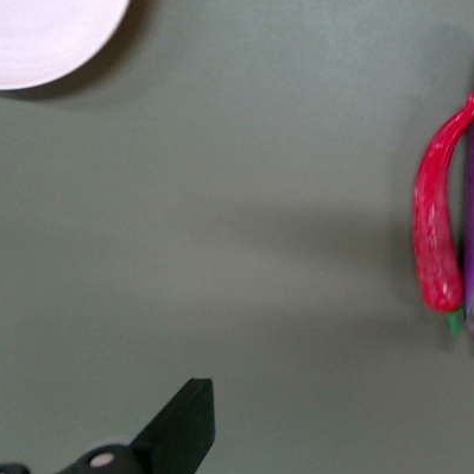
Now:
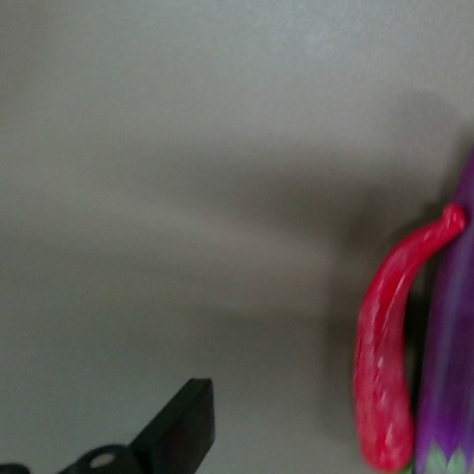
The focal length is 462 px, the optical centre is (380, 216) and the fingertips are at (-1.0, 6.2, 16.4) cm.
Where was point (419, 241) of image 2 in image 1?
[452, 123]
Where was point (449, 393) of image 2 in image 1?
out of view
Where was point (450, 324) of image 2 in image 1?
out of view
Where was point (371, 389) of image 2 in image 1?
[427, 242]
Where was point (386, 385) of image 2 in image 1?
[438, 237]
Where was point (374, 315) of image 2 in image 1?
[425, 182]
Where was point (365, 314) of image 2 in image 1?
[418, 187]
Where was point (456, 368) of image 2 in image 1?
out of view
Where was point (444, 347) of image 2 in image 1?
out of view
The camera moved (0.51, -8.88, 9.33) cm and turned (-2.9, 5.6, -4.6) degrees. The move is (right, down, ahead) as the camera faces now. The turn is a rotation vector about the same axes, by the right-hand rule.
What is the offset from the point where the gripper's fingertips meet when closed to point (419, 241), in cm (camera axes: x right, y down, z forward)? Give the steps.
Same point in image 1: (452, 123)
Lens distortion: small
Without the rotation = (452, 123) rotated by (2.9, -5.6, 4.6) degrees = (415, 104)
Parallax in y = 104 - 241 = -137 px
Pixels from centre = 104 - 216 = -112 px
Depth = (focal length × move down - pixels from centre × move ahead) / parallax = (462 × (-8.88) - (-112) × 9.33) / (-137) = (-4102.56 - (-1044.96)) / (-137) = -3057.6 / (-137) = 22.3 cm
Right of the camera = (x - centre x) × depth / focal length = (419 - 380) × 22.3 / 462 = 1.9 cm
Down from the camera = (y - centre y) × depth / focal length = (241 - 216) × 22.3 / 462 = 1.2 cm
Offset = (right, down, depth) - fingertips = (1.9, 1.2, 22.3) - (-1.0, 6.2, 16.4) = (2.9, -5.0, 5.9) cm
If I closed now, would that point be between the fingertips? no
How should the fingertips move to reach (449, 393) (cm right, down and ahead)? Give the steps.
Same point in image 1: out of view, so can't triangulate
Depth ≈ 24.3 cm
Right of the camera = (x - centre x) × depth / focal length = (449 - 380) × 24.3 / 462 = 3.6 cm
Down from the camera = (y - centre y) × depth / focal length = (393 - 216) × 24.3 / 462 = 9.3 cm
Offset = (right, down, depth) - fingertips = (3.6, 9.3, 24.3) - (-1.0, 6.2, 16.4) = (4.6, 3.1, 7.9) cm
If I closed now, would that point be between the fingertips? no
